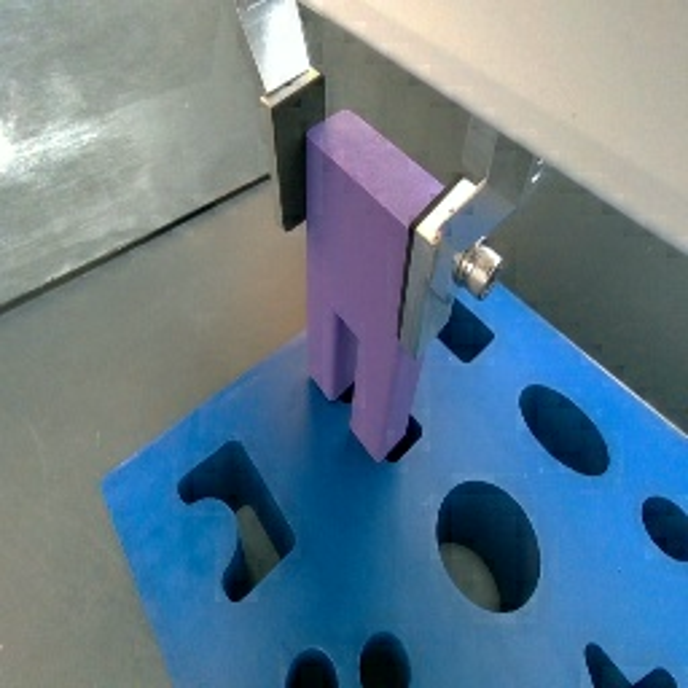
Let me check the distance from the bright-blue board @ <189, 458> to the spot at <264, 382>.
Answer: 4.6 cm.
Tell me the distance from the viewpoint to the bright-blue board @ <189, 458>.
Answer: 19.1 cm.
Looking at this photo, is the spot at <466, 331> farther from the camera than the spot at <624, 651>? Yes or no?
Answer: Yes.
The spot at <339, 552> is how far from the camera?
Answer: 17.1 cm.
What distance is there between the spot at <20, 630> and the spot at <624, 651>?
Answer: 26.1 cm.
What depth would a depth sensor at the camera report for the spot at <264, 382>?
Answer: 21.5 cm.
